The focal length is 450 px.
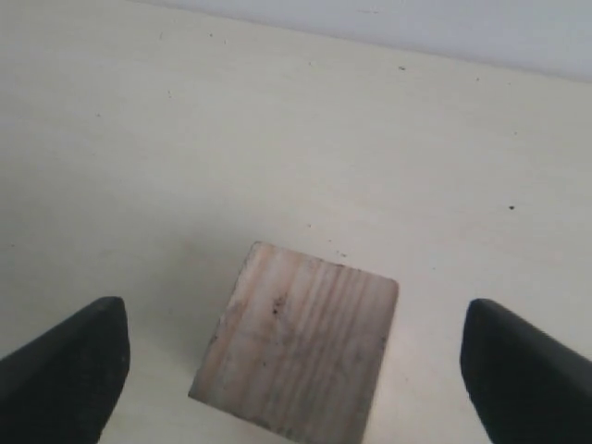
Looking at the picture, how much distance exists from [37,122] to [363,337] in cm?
23.3

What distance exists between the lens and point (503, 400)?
101 millimetres

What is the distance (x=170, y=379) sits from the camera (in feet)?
0.600

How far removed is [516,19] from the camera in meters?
0.217

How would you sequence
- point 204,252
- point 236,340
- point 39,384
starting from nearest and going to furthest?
point 39,384 → point 236,340 → point 204,252

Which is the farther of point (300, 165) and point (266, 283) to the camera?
point (300, 165)

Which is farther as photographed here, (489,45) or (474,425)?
(489,45)

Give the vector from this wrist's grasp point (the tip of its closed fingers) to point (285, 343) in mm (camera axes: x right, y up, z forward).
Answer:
(-2, -8, 11)

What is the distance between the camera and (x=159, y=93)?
26.3 cm

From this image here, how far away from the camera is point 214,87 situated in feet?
0.850

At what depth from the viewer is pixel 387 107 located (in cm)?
23.3

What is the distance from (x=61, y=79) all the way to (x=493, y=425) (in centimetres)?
28.8

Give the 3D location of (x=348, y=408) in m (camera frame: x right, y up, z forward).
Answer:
(0.014, -0.054, 0.121)

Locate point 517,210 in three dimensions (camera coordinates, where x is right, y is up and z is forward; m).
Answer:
(0.095, -0.002, 0.196)

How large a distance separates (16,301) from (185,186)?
0.092 m

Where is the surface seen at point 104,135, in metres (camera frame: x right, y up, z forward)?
(-0.105, 0.038, 0.253)

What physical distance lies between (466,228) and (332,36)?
14.3 centimetres

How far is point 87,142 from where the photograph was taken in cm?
25.3

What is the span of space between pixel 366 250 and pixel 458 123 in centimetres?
8.0

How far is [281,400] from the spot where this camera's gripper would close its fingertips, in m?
0.022

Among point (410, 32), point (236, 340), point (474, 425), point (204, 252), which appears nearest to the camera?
point (236, 340)

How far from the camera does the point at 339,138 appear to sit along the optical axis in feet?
0.748

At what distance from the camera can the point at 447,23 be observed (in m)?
0.235

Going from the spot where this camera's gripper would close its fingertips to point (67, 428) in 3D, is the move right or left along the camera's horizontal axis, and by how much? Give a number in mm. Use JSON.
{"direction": "left", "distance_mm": 44}

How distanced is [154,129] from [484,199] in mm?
171

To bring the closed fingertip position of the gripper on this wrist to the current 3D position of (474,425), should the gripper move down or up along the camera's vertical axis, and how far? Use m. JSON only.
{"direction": "down", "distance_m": 0.045}
